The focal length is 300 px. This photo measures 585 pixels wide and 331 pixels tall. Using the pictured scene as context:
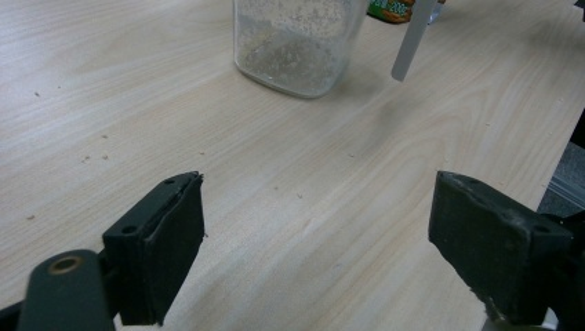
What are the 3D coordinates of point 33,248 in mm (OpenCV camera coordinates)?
(-102, 33, 117)

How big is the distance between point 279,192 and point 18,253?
0.108 meters

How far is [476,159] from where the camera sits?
0.186 metres

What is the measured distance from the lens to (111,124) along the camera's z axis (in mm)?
157

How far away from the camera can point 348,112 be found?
0.192m

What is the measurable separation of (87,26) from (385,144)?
0.695 feet

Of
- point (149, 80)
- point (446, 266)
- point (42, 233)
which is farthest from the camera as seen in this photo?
point (149, 80)

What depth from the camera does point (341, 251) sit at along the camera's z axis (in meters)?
0.137

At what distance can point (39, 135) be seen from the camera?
14.6cm

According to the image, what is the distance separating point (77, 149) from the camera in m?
0.145

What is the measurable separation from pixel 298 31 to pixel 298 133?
0.058 meters

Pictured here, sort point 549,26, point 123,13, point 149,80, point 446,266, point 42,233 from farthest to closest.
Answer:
point 549,26 > point 123,13 > point 149,80 > point 446,266 > point 42,233

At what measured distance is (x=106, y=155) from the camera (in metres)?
0.146

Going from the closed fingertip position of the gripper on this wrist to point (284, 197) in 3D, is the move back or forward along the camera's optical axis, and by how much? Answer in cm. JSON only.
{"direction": "forward", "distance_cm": 3.5}

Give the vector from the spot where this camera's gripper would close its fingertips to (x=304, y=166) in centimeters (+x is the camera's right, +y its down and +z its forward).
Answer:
(-0.3, -0.7, 4.9)

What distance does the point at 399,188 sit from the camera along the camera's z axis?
16.4 centimetres

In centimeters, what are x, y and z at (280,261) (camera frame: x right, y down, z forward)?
(-0.5, 4.2, 13.0)

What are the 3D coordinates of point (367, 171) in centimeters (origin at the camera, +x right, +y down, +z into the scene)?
(4.2, 0.3, 16.7)

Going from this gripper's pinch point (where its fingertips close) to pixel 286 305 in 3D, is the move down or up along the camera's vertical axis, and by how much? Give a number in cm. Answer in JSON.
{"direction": "down", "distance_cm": 4.9}

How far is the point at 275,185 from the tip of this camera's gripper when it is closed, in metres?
0.043

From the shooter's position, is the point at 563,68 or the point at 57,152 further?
the point at 563,68

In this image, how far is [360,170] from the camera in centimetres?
16.7

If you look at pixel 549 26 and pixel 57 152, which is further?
pixel 549 26

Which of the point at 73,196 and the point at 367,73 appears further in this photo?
the point at 367,73

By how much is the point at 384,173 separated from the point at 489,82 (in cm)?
14.7

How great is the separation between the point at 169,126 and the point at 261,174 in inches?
2.29
